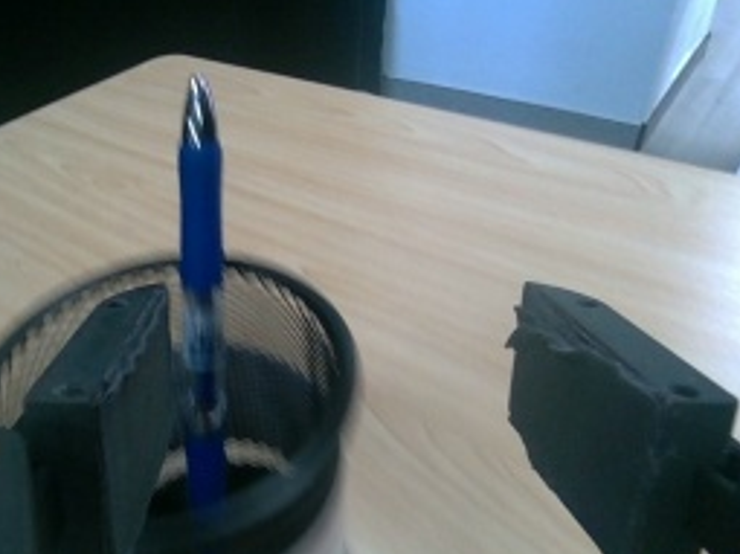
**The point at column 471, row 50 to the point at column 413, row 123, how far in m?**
1.45 m

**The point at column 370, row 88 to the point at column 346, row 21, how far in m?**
0.53 m

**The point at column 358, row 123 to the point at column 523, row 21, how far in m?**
1.39 m

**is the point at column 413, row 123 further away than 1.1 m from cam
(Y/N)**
N

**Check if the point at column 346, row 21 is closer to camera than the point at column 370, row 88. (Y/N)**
Y

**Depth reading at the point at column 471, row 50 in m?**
1.80 m

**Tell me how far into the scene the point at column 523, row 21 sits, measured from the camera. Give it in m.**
1.68 m

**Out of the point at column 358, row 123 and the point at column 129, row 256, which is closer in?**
The point at column 129, row 256

